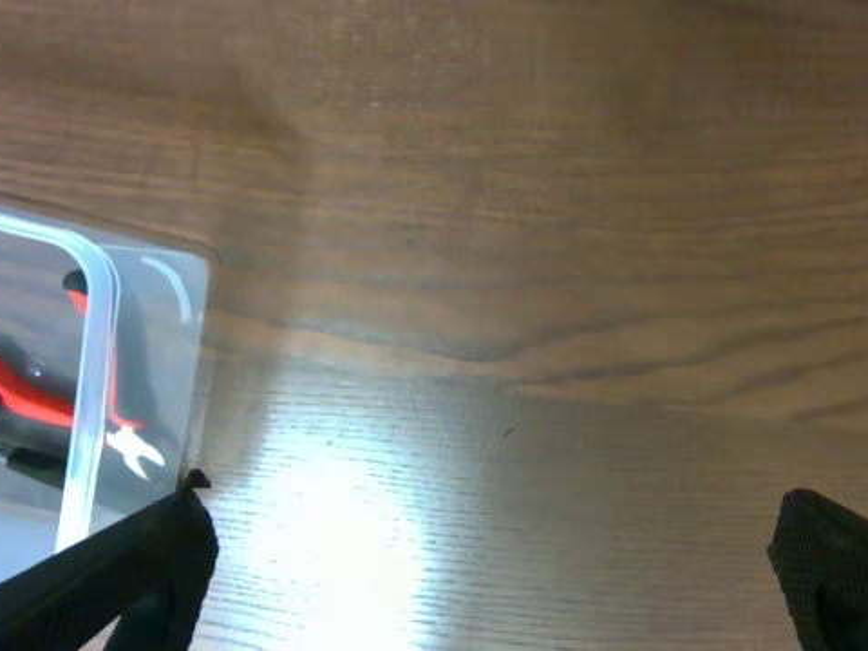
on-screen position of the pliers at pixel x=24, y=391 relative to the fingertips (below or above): above
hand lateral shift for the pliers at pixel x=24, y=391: left 24.1 cm
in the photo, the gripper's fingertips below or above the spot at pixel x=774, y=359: below
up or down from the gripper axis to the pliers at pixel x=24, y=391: down
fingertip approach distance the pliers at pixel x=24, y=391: 18.5 cm
